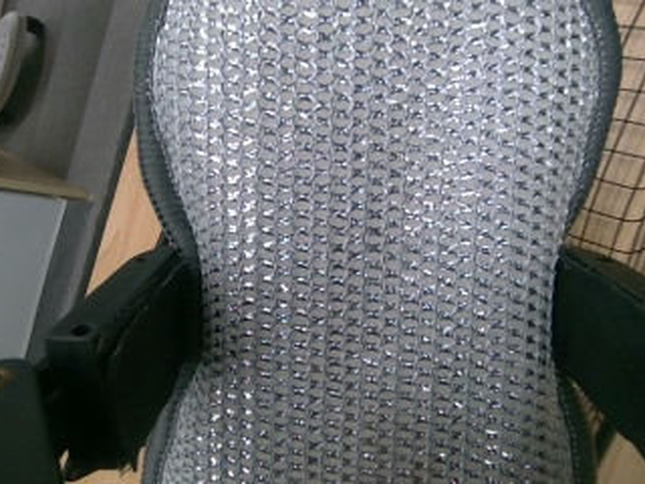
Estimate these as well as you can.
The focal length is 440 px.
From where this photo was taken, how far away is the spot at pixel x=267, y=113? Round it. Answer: Estimated at 8 cm.
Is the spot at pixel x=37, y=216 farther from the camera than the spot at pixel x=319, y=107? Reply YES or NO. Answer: YES
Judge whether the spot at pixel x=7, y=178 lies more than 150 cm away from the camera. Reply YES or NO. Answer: NO
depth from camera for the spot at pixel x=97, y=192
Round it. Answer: Somewhere near 127 cm.
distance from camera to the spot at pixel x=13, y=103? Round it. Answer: Looks like 152 cm.
